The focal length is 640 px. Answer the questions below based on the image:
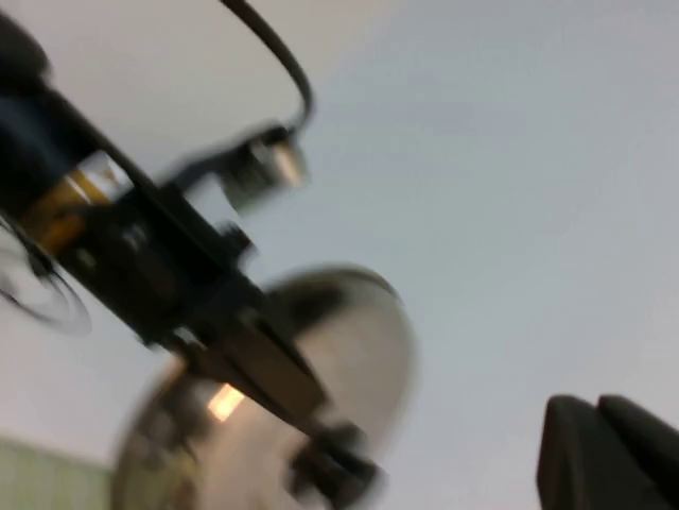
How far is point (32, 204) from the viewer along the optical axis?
0.248 metres

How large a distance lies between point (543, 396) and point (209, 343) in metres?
0.491

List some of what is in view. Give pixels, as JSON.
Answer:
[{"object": "lid", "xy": [350, 351]}]

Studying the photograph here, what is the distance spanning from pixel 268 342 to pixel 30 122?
13.2cm

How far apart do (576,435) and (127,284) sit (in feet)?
0.667

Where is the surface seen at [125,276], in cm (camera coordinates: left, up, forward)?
(8.5, -0.3, 26.0)

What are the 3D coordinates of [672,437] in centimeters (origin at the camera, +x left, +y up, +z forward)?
(-5.1, -2.5, 9.8)

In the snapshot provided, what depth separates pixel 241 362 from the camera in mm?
285

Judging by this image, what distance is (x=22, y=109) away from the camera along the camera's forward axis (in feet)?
0.830

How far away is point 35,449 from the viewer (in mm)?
710

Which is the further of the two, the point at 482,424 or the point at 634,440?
the point at 482,424

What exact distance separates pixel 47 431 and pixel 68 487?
2.98 inches

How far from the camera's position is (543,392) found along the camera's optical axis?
2.218ft

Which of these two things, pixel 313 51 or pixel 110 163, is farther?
pixel 313 51

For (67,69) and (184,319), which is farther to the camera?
(67,69)

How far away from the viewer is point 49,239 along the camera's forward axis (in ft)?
0.826

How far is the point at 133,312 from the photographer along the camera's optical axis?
0.268m

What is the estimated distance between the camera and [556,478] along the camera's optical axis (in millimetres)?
108
